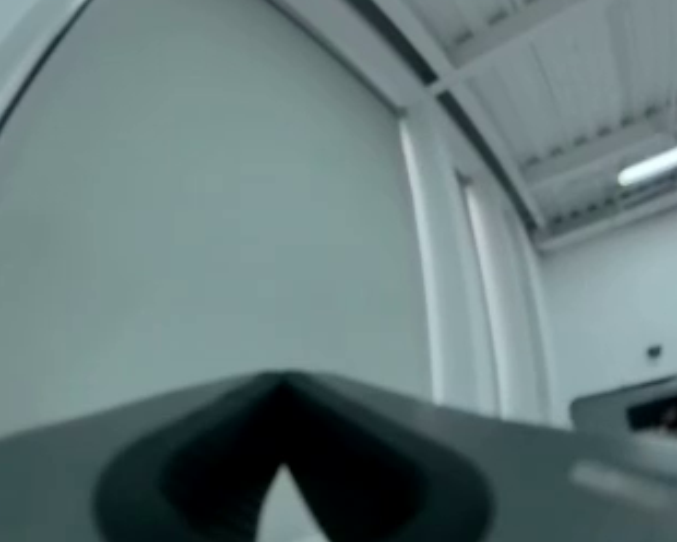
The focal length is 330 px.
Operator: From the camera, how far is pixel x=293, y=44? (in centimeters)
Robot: I'd estimate 109 centimeters.
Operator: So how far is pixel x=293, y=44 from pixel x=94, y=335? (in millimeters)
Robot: They're about 1217 millimeters apart.
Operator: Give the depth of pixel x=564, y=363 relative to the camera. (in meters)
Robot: Roughly 3.70 meters from the viewpoint.
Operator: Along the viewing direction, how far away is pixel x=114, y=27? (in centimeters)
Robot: It's roughly 51 centimeters from the lens.
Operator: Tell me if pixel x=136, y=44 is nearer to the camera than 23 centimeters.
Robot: no
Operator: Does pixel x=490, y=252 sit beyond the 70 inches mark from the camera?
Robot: yes
